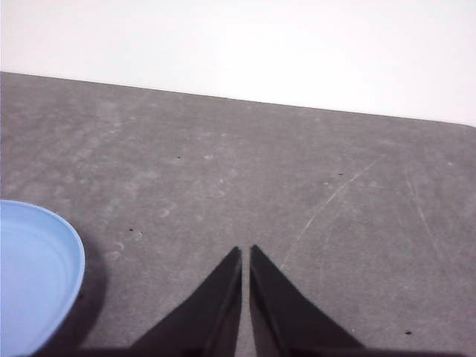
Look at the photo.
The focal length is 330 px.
Getting the TCP in line with the blue plate at [33, 275] takes 0.16 m to the left and 0.09 m down.
Along the tool axis, the blue plate at [33, 275] sits beyond the tool tip by 0.11 m.
